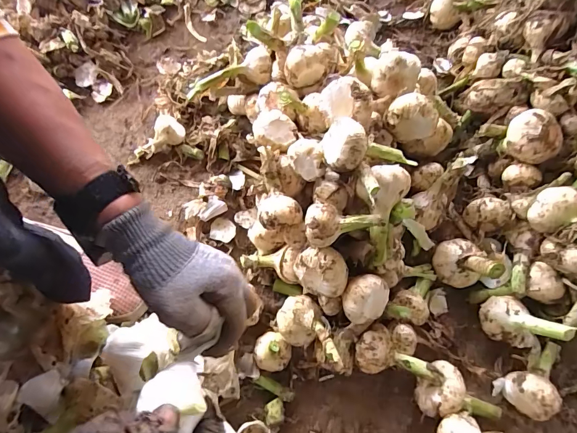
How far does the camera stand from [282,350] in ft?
1.437

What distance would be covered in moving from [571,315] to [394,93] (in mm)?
330

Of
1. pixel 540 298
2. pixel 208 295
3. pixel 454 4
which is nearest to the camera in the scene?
pixel 208 295

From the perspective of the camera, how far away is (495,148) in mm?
481

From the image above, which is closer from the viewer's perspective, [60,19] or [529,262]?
[529,262]

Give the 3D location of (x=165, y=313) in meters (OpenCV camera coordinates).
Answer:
(-0.093, 0.074, 0.281)

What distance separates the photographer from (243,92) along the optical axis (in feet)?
1.667

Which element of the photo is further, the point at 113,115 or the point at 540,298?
the point at 113,115

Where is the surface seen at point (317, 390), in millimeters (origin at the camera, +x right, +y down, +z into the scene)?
(36, 214, 456)

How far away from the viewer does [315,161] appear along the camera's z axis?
15.44 inches

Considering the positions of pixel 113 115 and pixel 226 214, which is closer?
pixel 226 214

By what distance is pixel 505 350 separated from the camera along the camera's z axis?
45.6 centimetres

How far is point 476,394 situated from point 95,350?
444mm

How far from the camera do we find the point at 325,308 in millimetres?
441

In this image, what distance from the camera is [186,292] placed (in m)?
0.282

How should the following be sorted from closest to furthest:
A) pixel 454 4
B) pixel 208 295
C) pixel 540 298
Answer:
1. pixel 208 295
2. pixel 540 298
3. pixel 454 4

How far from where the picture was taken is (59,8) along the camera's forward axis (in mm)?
563

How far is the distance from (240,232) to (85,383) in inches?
9.46

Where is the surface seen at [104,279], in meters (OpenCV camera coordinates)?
(-0.216, 0.074, 0.436)

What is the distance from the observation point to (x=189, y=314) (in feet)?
0.926

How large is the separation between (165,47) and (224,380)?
0.513 metres

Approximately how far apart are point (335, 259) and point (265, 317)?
142mm

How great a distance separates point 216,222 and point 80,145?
0.780 ft
